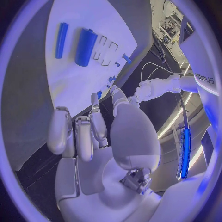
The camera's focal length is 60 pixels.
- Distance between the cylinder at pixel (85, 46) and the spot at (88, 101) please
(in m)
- Around 0.27 m
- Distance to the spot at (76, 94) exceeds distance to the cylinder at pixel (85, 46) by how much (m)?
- Around 0.13 m
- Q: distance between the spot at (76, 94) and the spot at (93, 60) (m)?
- Around 0.12 m
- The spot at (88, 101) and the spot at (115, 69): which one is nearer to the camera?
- The spot at (115, 69)
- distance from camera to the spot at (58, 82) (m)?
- Around 0.12 m
